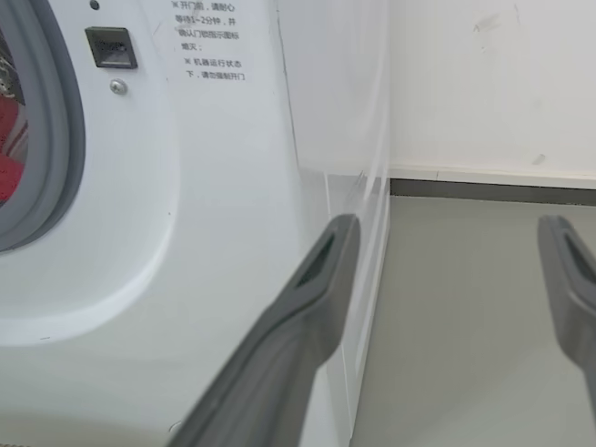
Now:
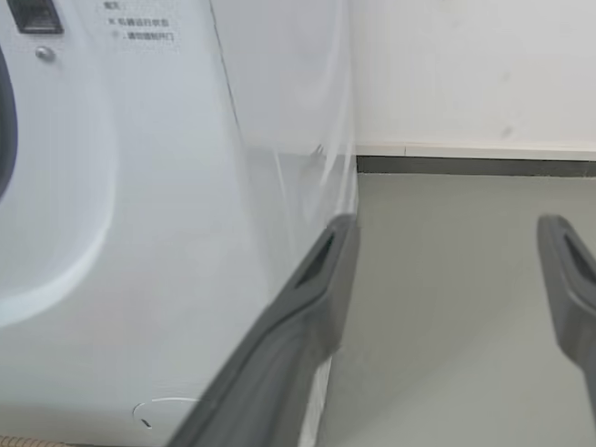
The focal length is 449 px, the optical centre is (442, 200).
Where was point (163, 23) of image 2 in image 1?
[236, 64]
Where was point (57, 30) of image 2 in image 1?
[132, 65]
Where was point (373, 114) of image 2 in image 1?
[408, 138]
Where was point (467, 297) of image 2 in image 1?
[497, 326]
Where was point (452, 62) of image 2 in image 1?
[488, 90]
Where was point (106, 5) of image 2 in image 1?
[184, 45]
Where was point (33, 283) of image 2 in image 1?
[86, 300]
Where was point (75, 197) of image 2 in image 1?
[135, 220]
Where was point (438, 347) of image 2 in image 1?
[467, 377]
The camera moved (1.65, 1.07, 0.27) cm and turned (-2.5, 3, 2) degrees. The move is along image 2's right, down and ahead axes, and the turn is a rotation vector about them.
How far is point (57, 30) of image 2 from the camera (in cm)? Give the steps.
In image 1: (132, 65)
Lens distortion: too large to triangulate
Depth ≈ 23.2 cm
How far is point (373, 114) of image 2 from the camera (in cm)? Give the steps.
In image 1: (408, 138)
Lens distortion: small
Corrected for the turn = (408, 138) rotated by (2.5, -3, -2) degrees = (381, 119)
Disparity in x = 381 − 373 = 8 px, too small to triangulate
Depth ≈ 91.3 cm
